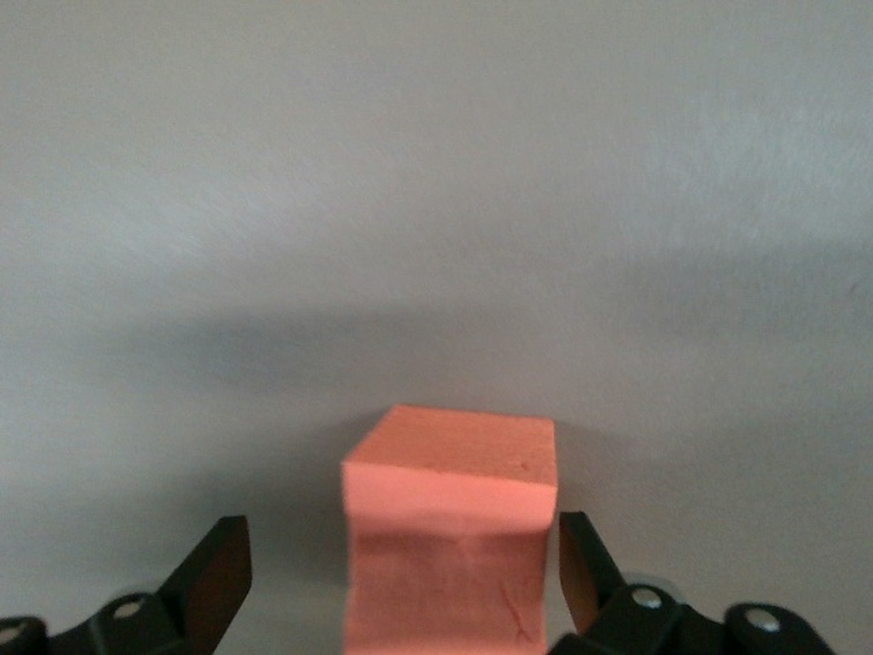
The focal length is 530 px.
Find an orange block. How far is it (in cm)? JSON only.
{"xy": [450, 491], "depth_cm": 14.1}
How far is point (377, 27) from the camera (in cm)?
16.8
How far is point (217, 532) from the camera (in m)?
0.14
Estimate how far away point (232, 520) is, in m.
0.14
